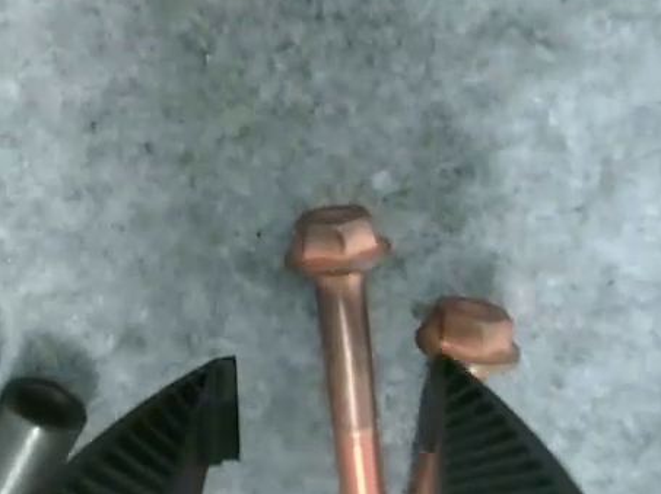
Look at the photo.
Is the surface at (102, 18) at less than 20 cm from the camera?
Yes.
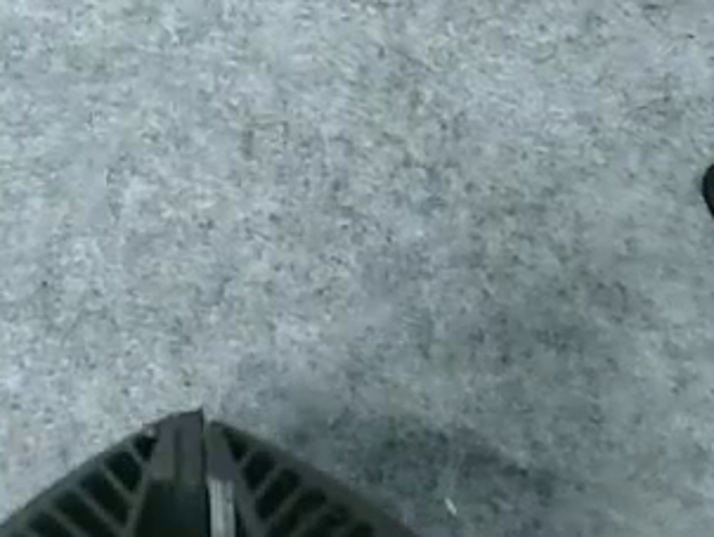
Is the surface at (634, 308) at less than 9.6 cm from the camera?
No.
